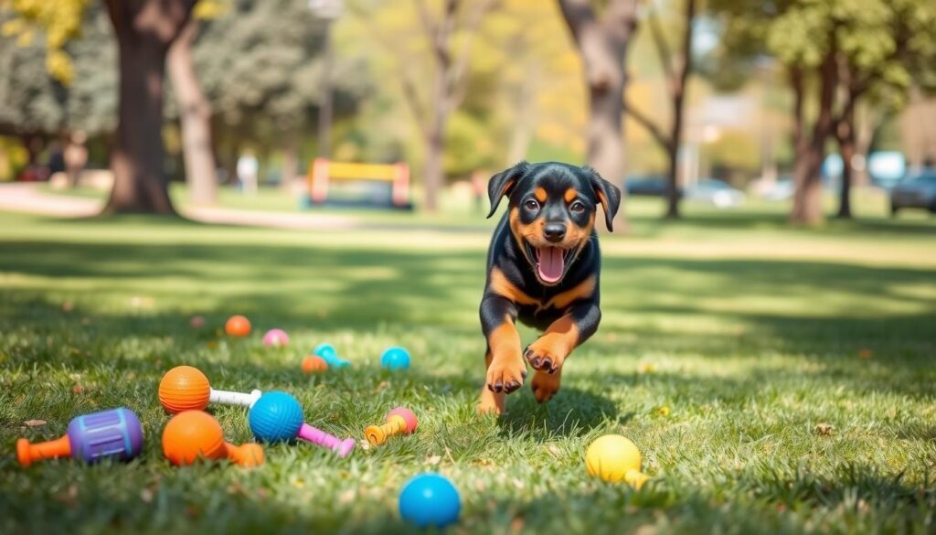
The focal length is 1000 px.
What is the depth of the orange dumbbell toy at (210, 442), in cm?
337.7
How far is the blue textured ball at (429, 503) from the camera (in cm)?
286.3
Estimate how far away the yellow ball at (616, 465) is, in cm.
351.2
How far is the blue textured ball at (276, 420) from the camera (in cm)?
370.1
